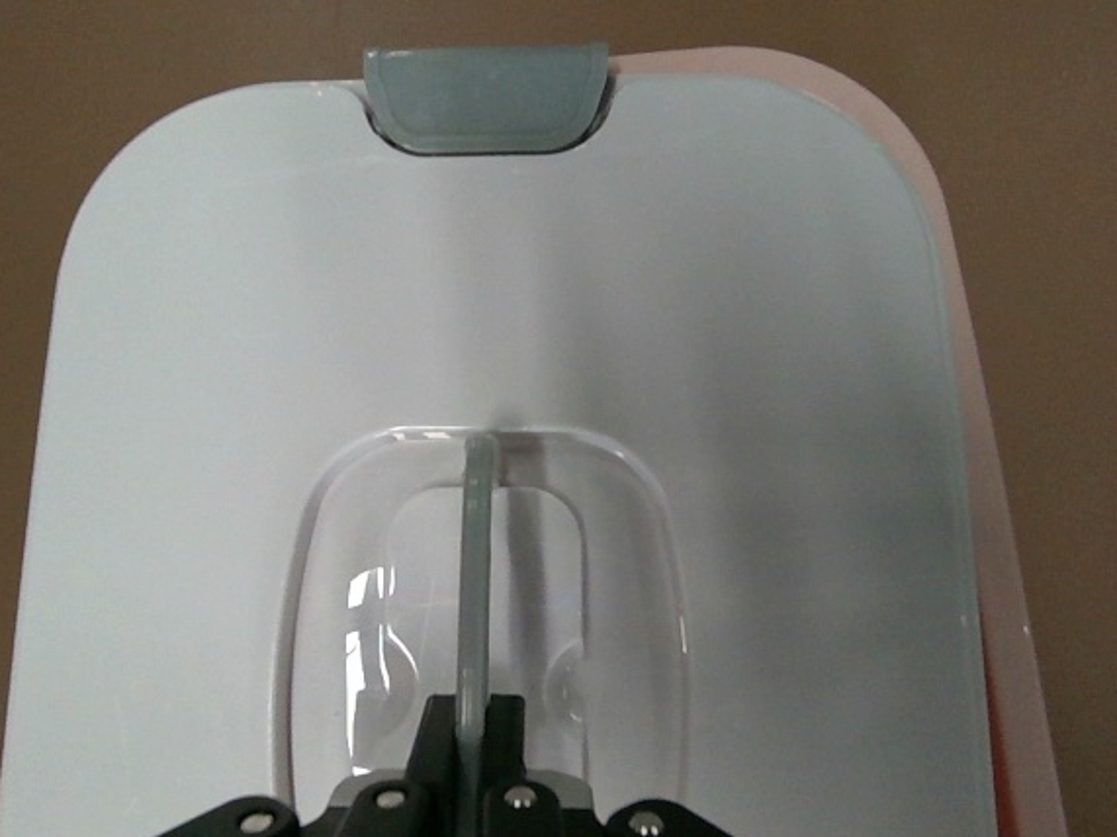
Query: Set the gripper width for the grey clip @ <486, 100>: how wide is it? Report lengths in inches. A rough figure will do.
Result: 1 inch
